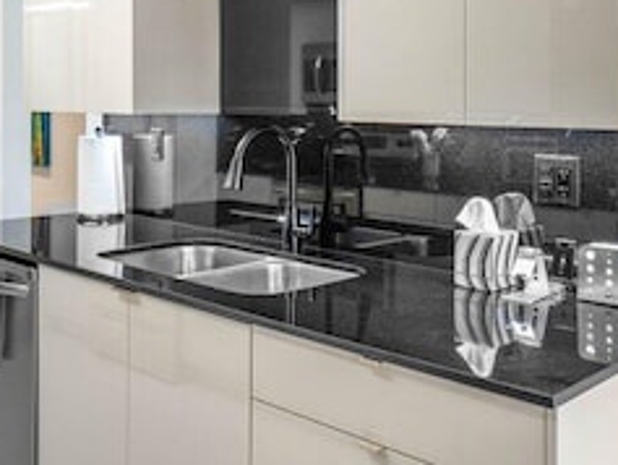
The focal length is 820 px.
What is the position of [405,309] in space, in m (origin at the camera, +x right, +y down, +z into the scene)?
(0.23, 0.17, 1.90)

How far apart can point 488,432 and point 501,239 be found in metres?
0.70

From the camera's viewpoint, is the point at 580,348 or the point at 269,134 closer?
the point at 580,348

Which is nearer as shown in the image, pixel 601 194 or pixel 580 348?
pixel 580 348

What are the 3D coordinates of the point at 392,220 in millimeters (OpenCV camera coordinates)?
(264, -41, 2524)

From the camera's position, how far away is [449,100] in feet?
6.29

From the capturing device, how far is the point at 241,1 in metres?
2.96

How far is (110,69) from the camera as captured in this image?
2.92 meters

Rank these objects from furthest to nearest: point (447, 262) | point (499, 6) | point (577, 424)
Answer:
1. point (447, 262)
2. point (499, 6)
3. point (577, 424)

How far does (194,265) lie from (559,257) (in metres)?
1.30

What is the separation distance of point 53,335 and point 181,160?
1026 millimetres

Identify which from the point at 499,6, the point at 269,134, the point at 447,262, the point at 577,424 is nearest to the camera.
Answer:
the point at 577,424

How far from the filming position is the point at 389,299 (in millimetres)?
2004

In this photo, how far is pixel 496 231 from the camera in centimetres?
205

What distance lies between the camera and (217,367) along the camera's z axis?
1.98 meters

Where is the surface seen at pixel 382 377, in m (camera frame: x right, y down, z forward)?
(0.15, 0.27, 1.60)

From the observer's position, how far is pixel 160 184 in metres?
3.47

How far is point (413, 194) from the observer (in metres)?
2.47

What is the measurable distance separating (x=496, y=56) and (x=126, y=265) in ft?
4.18

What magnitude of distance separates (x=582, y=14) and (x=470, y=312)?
70cm

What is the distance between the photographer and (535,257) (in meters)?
2.01

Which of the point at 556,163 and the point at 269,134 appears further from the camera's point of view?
the point at 269,134

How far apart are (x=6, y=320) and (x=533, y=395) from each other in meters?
1.96
